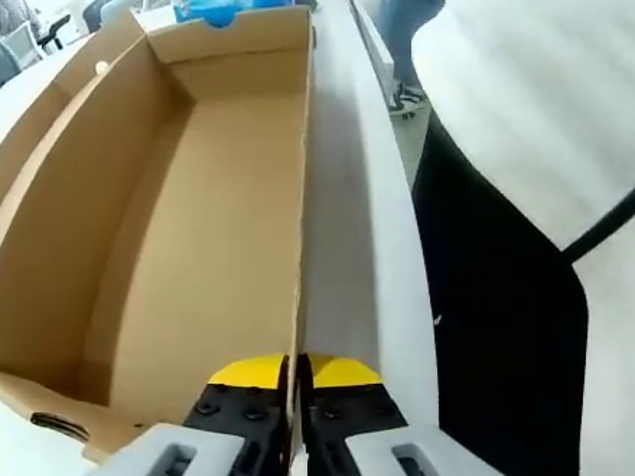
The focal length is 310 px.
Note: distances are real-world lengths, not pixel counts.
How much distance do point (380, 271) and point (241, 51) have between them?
212mm

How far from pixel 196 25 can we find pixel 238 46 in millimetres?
43

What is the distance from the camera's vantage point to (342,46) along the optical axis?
12.63 inches

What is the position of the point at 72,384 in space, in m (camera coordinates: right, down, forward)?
(-0.157, 0.101, 0.136)

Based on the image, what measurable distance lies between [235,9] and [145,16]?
0.574 m

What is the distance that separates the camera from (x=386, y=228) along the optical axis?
0.198 meters

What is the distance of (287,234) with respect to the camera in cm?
19.6

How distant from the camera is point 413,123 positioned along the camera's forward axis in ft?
4.005

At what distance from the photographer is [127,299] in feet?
0.575

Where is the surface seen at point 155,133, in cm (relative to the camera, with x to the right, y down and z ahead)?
(-14.6, -9.4, 23.8)

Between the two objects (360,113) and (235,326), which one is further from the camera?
(360,113)

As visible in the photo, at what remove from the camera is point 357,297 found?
176 millimetres

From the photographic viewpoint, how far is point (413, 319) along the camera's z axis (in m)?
0.168

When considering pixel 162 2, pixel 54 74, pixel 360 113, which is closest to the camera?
pixel 360 113

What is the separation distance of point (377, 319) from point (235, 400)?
11.1 cm

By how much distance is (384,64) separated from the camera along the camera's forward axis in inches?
13.80

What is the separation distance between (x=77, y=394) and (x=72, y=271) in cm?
8.5

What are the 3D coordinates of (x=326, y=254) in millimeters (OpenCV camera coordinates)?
(6, 10, 190)

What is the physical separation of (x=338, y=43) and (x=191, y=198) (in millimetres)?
269

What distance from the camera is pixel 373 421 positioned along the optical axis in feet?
0.215

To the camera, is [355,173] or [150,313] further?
[355,173]

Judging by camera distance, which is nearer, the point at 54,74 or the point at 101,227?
the point at 101,227

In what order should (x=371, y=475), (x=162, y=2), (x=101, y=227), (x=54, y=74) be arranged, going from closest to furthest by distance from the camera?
1. (x=371, y=475)
2. (x=101, y=227)
3. (x=54, y=74)
4. (x=162, y=2)
